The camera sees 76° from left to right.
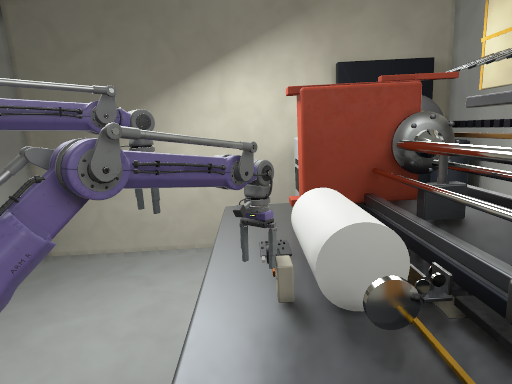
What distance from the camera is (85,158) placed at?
0.49 m

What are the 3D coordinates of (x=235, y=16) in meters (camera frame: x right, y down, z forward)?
(-0.198, -1.692, 3.164)

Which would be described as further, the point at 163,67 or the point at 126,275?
the point at 163,67

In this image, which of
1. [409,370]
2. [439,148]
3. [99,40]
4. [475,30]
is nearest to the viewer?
[409,370]

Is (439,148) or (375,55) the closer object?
(439,148)

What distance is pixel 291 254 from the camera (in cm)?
123.1

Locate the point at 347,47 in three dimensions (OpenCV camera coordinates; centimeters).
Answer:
(90.3, -142.6, 323.9)

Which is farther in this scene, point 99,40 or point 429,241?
point 99,40

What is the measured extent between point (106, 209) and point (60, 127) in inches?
117.40

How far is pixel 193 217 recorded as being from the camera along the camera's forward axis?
3533 millimetres

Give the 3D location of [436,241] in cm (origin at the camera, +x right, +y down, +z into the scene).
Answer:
(59.0, 16.2, 107.3)

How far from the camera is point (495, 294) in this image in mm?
800

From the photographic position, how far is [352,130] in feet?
5.52

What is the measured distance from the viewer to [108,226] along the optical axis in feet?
11.59

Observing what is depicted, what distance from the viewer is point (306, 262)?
46.15 inches

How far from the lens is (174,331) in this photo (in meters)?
2.12

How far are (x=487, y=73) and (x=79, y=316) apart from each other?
3.37 meters

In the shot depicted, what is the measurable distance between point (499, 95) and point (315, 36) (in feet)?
6.69

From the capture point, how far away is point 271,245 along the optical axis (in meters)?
0.84

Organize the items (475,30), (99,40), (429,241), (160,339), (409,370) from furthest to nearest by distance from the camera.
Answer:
(99,40), (475,30), (160,339), (429,241), (409,370)

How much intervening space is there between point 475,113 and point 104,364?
11.493ft

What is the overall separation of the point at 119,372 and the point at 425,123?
2.06 metres

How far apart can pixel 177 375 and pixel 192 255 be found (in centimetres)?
280.2
